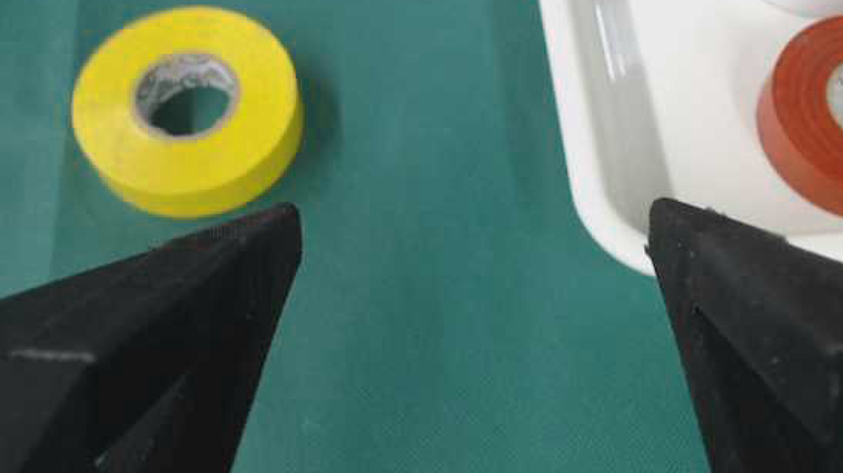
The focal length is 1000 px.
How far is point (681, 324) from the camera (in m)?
0.138
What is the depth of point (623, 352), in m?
0.314
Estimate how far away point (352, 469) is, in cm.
29.5
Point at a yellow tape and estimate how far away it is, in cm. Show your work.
Location: (207, 173)
Edge pixels: (80, 140), (296, 86)
Size in pixels = sqrt((296 - 80)**2 + (140 - 86)**2) = 223 px
Actual size ~ 7.1 cm
Distance = focal length * actual size / size in pixels = 1000 * 7.1 / 223 = 31.8 cm
